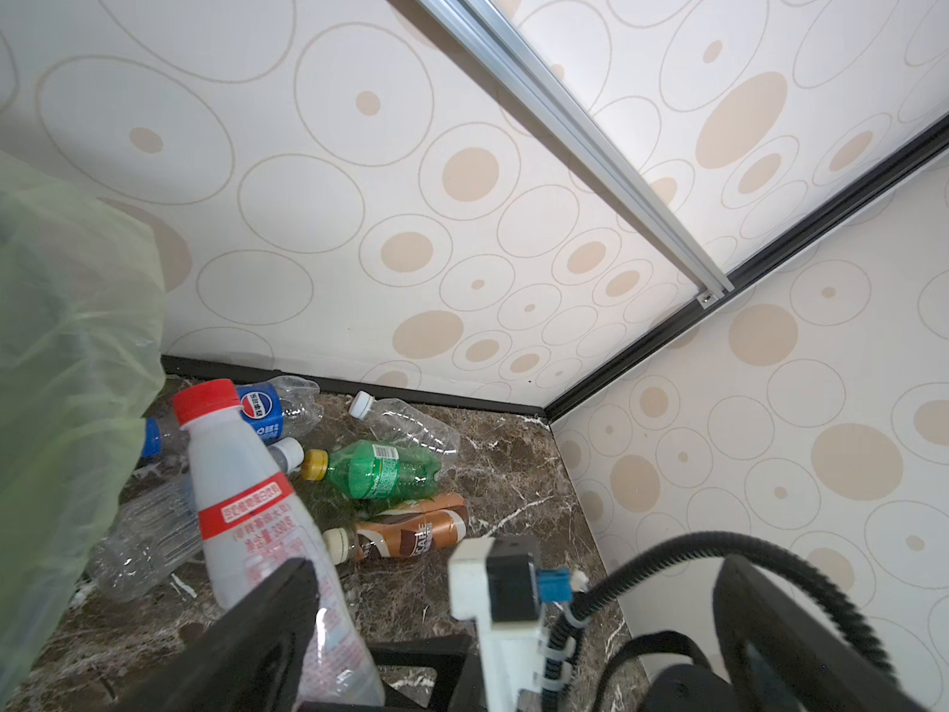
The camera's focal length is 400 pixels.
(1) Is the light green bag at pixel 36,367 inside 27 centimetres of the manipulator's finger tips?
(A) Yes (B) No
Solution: (A) Yes
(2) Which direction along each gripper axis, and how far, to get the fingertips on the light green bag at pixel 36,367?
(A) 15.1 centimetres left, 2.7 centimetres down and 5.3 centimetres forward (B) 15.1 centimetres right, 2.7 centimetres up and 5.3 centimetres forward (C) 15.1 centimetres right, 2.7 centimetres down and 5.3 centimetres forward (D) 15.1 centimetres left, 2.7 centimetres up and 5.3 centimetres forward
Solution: (D) 15.1 centimetres left, 2.7 centimetres up and 5.3 centimetres forward
